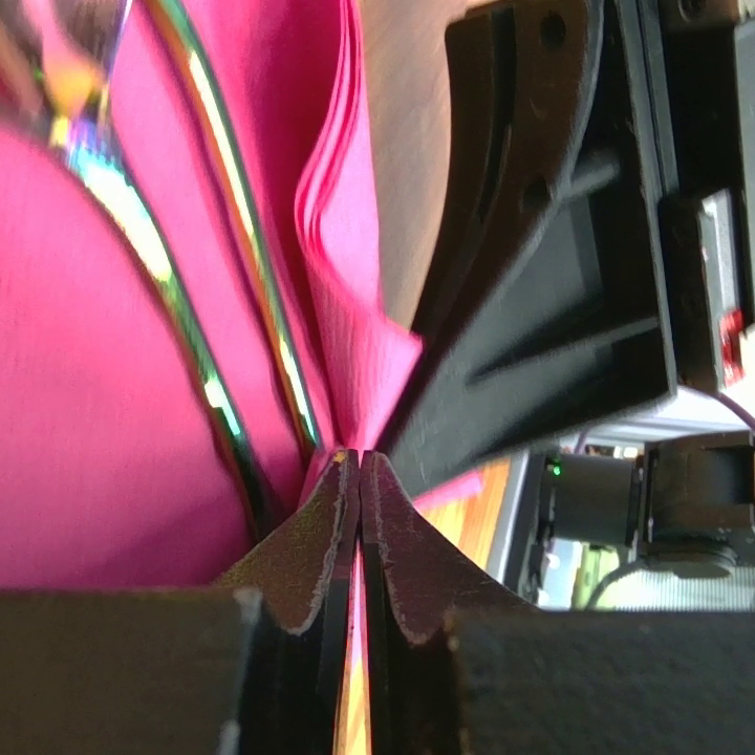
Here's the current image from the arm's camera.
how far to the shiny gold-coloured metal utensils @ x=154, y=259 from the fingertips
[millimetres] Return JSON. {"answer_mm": 73}
